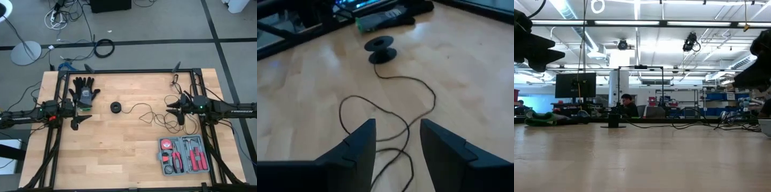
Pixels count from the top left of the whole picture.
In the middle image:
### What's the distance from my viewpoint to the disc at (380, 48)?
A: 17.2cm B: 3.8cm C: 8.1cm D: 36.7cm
D

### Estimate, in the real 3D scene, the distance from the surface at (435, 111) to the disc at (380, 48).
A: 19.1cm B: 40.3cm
A

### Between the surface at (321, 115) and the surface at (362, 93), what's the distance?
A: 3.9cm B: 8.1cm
B

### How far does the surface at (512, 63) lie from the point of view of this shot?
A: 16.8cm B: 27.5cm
B

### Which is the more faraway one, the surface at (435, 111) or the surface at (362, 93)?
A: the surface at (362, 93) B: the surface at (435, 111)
A

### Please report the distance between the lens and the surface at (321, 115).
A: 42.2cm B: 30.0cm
B

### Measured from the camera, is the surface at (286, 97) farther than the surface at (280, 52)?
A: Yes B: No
B

